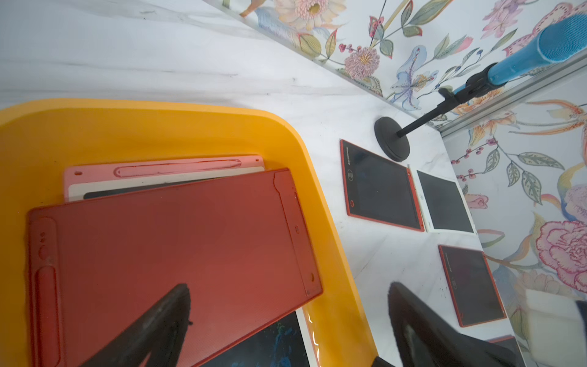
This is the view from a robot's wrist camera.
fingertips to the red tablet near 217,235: 122 millimeters
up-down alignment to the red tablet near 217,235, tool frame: 44 millimeters down
